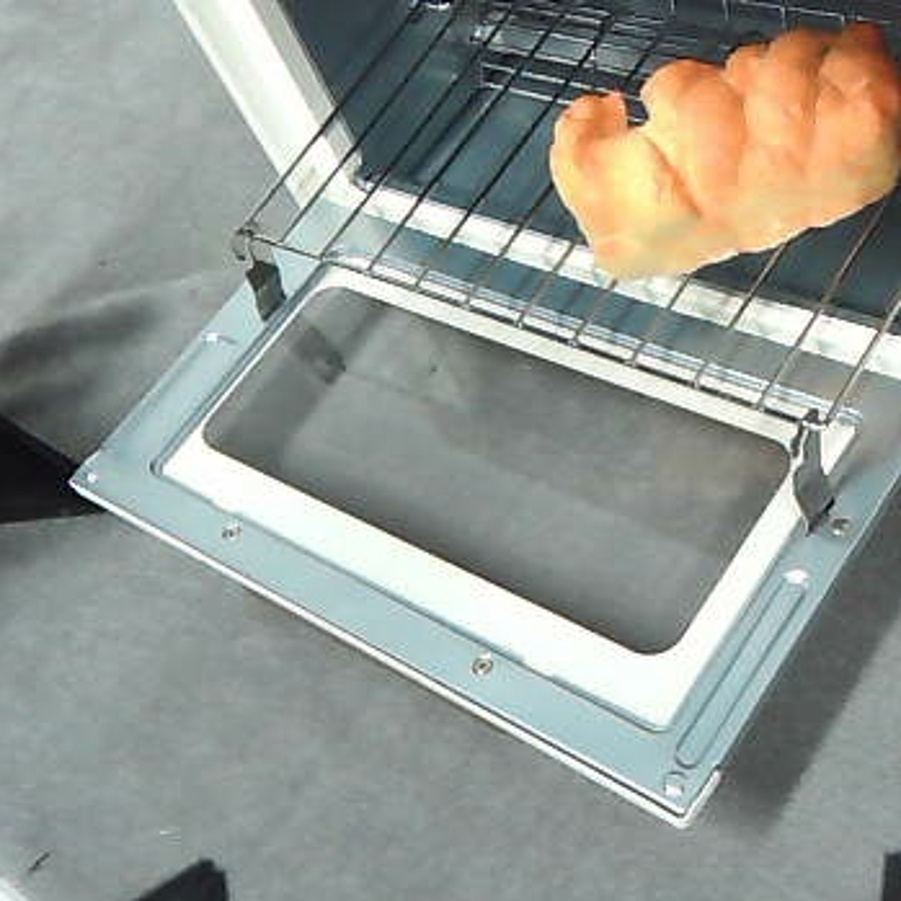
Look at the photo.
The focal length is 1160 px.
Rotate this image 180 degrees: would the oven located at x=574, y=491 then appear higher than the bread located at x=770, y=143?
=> Yes.
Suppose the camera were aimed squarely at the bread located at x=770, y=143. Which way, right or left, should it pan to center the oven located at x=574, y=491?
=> Left.
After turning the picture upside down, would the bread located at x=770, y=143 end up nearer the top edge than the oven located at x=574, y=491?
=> No.
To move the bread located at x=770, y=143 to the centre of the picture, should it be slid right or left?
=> Left.
